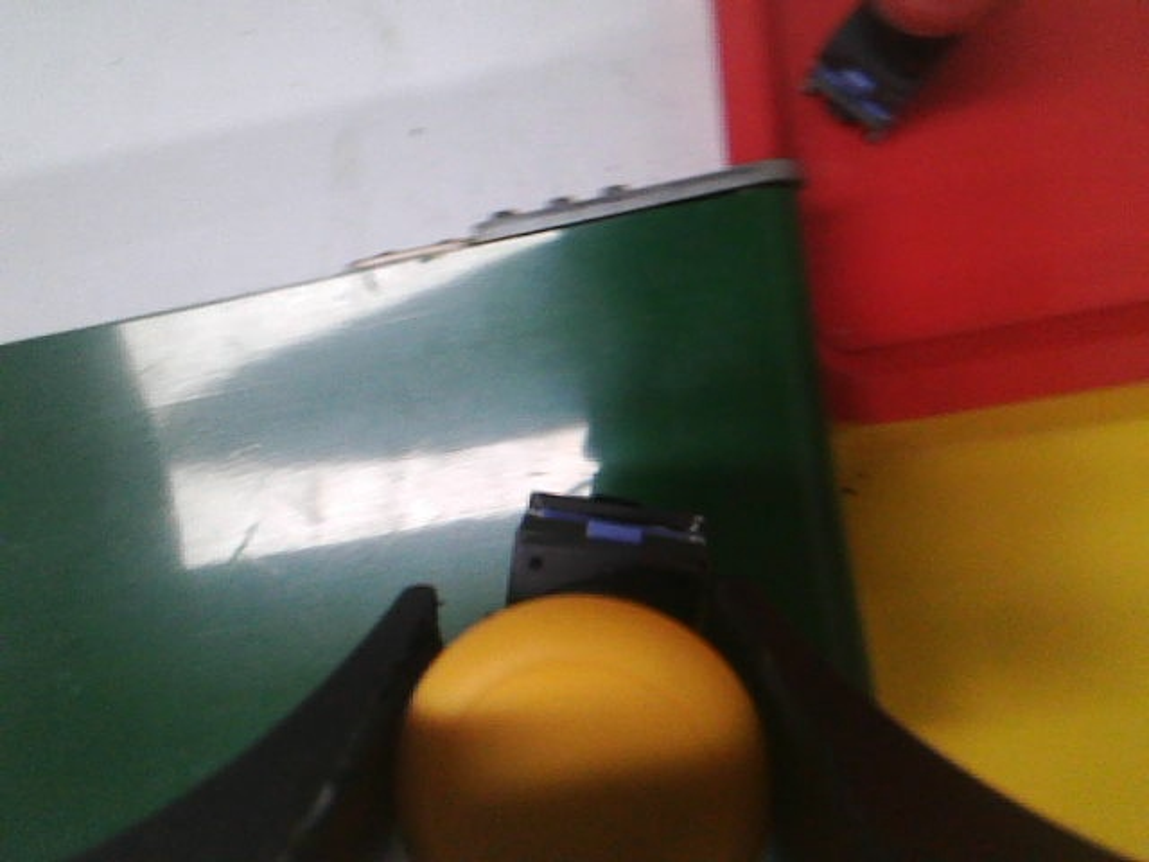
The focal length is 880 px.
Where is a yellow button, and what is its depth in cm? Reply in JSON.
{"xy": [580, 728], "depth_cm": 8.2}
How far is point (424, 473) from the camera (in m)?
0.22
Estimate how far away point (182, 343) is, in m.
0.22
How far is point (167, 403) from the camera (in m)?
0.22
